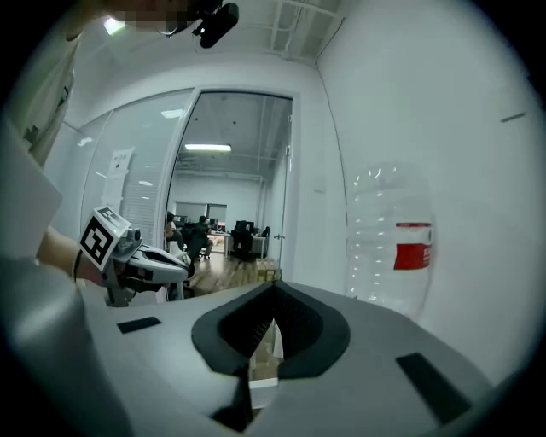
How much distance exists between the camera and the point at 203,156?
3.744 metres

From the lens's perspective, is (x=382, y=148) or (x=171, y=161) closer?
(x=382, y=148)

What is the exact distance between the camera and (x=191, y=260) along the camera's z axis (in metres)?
1.735

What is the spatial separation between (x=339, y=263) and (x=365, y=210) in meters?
0.495

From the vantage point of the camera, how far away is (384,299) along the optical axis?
24.2 centimetres

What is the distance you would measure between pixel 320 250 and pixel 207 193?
450.5 centimetres

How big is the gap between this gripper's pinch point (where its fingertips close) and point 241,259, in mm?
4108

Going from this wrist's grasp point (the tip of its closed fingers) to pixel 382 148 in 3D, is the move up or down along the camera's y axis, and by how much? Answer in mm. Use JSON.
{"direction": "up", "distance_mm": 359}

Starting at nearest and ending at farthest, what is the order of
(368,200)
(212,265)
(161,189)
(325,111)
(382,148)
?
(368,200) < (382,148) < (161,189) < (325,111) < (212,265)

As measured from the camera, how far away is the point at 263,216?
4447 mm

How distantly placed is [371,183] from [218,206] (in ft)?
15.278

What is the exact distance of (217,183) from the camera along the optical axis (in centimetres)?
433.7

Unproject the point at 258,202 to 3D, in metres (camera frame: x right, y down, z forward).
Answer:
(-0.558, -0.556, 4.447)

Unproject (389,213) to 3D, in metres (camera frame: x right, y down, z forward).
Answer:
(0.259, -0.011, 0.233)

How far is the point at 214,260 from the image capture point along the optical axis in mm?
3519

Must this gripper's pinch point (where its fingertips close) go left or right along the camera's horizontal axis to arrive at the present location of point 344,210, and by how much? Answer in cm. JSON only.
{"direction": "right", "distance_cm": 41.2}

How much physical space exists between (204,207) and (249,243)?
86.14 inches

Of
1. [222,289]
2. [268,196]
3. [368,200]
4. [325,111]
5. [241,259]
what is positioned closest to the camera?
[368,200]

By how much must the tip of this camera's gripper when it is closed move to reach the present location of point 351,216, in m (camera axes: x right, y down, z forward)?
(0.239, -0.060, 0.246)

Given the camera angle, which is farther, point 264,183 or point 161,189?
point 264,183

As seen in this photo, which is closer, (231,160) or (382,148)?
(382,148)

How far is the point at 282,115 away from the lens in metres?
2.280

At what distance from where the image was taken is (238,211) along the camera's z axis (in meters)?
4.377

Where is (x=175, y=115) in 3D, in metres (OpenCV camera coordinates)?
(-0.859, -0.897, 0.778)

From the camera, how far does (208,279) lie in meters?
2.262

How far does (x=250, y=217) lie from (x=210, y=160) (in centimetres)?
245.5

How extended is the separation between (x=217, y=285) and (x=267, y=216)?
2.800m
